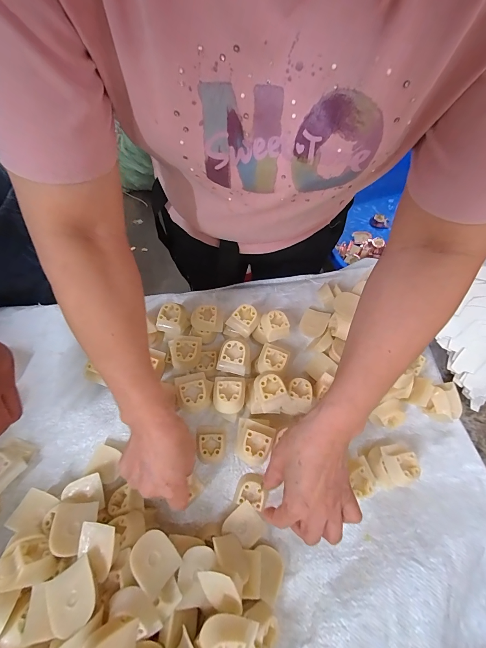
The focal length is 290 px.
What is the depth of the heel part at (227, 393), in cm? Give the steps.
Edge pixels: (229, 376), (229, 415)
Real size ~ 4.8 cm
Apparent size = 415 - 376 = 39 px
Depth = focal length * real size / apparent size = 290 * 4.8 / 39 = 35.7 cm
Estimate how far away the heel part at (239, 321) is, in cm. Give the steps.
Edge pixels: (252, 305), (234, 333)
Real size ~ 4.9 cm
Apparent size = sqrt((252 - 234)**2 + (333 - 305)**2) = 33 px
Depth = focal length * real size / apparent size = 290 * 4.9 / 33 = 43.1 cm
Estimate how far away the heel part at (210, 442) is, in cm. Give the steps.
Edge pixels: (210, 426), (210, 463)
Real size ~ 4.9 cm
Apparent size = 463 - 426 = 37 px
Depth = focal length * real size / apparent size = 290 * 4.9 / 37 = 38.4 cm
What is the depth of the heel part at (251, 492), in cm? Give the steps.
Edge pixels: (258, 473), (258, 511)
Real size ~ 4.6 cm
Apparent size = 511 - 473 = 38 px
Depth = focal length * real size / apparent size = 290 * 4.6 / 38 = 35.1 cm
